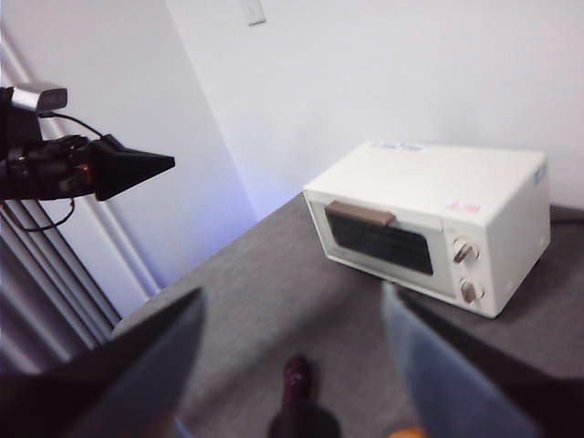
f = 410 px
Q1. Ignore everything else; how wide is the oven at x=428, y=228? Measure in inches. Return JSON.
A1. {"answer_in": 10.4}

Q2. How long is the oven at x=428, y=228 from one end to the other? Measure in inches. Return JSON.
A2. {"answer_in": 16.4}

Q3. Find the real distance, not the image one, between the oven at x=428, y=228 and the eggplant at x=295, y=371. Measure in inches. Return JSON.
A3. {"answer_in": 11.7}

